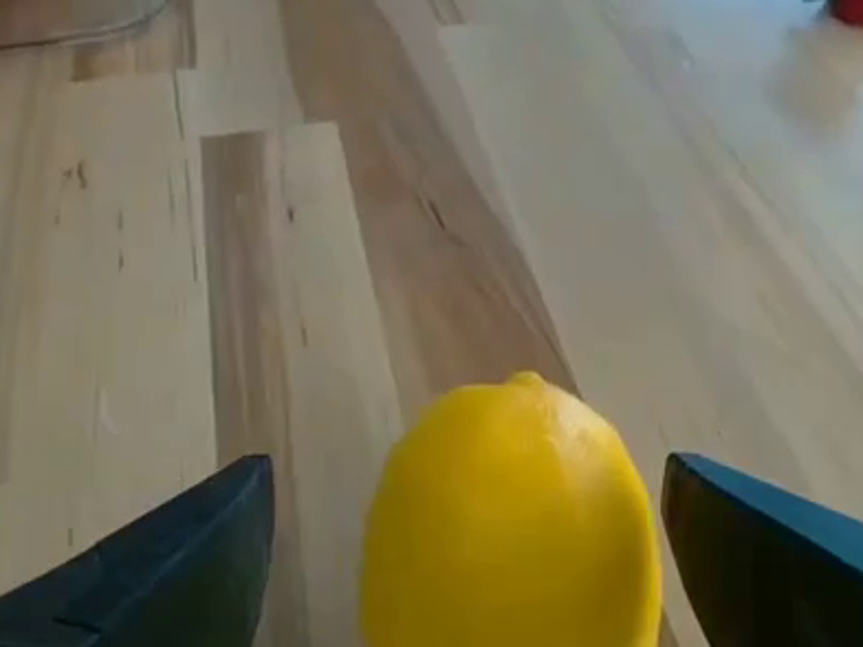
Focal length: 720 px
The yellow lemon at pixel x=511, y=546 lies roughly 1.0 cm from the fingertips.
